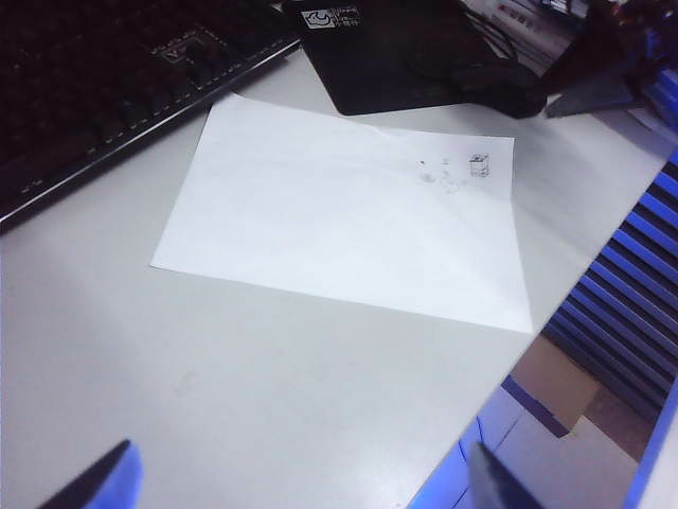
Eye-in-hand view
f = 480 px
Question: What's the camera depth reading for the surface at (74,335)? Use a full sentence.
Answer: The camera sees the surface at (74,335) at a depth of 30.8 cm.

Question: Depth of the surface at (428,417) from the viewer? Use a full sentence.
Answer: The distance from the camera to the surface at (428,417) is 32.2 cm.

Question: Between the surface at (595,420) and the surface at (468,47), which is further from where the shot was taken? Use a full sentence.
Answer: Comparing how far the surface at (468,47) and the surface at (595,420) are from the camera, the farther is the surface at (595,420).

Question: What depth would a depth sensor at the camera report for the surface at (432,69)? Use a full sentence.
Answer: From where the picture was taken, the surface at (432,69) is about 56.3 cm away.

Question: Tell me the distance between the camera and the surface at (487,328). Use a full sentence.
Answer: The surface at (487,328) appears at a camera distance of 37.4 cm.

